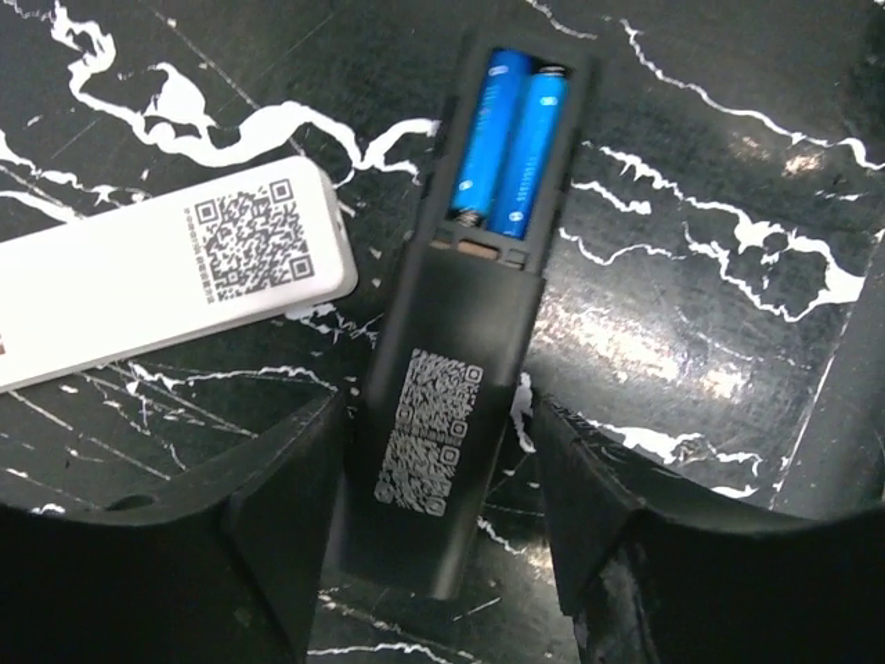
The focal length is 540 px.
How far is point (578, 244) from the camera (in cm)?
15.2
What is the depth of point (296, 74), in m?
0.153
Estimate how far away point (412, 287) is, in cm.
14.0
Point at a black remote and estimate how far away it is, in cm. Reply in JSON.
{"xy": [463, 332], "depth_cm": 13.9}
